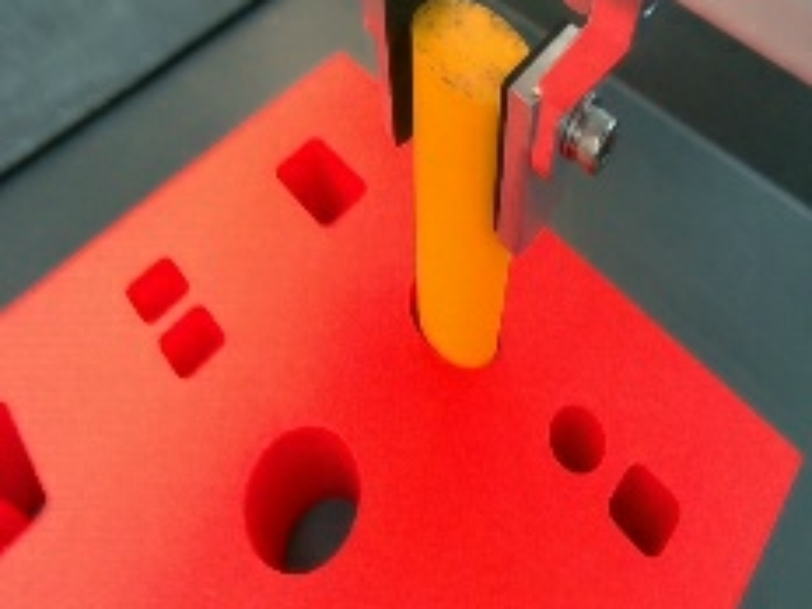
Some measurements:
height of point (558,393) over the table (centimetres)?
4.8
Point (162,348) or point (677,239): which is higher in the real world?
point (162,348)
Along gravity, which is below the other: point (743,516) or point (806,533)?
point (806,533)
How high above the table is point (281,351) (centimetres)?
4.8
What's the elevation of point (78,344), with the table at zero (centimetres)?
4.9
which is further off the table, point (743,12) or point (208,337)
point (743,12)
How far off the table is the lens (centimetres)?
21.4
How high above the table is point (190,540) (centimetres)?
4.9
